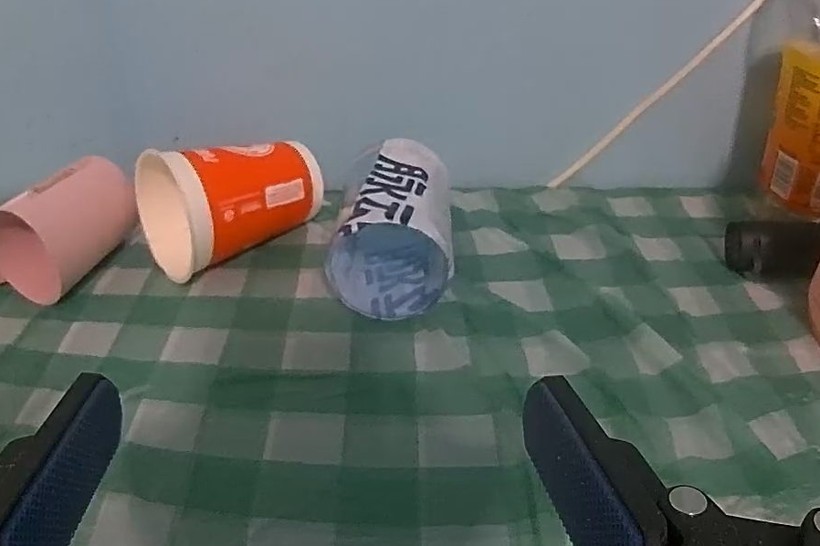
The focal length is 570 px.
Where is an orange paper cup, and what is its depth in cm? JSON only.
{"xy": [206, 204], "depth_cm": 33.2}
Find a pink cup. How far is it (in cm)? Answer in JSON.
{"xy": [49, 236], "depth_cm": 32.3}
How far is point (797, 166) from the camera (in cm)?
31.3
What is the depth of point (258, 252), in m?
0.391
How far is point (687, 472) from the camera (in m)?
0.203
